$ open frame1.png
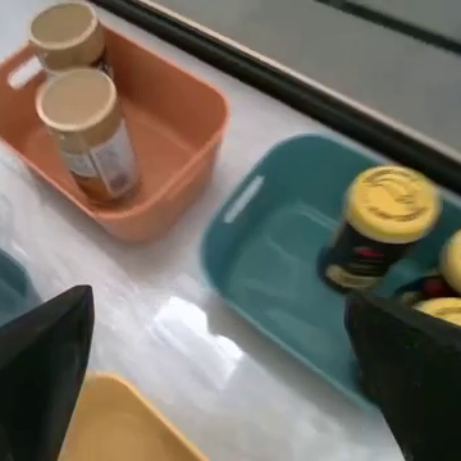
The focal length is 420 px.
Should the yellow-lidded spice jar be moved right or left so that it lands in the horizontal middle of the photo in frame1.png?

left

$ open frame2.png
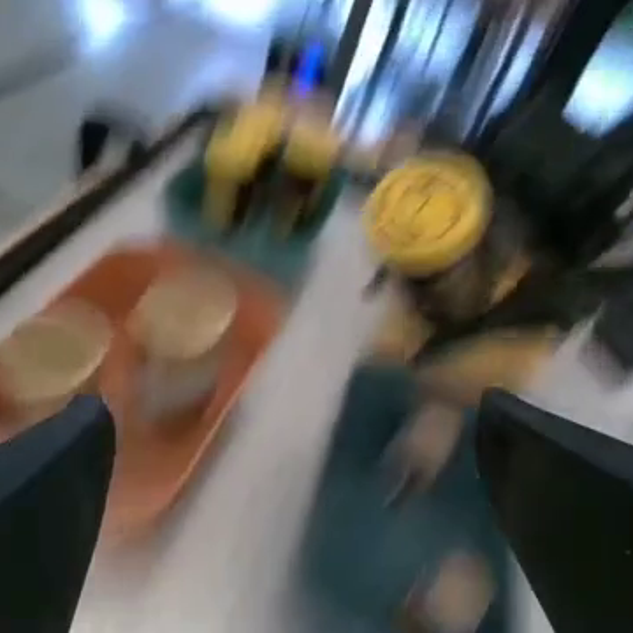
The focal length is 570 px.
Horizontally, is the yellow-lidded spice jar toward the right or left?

left

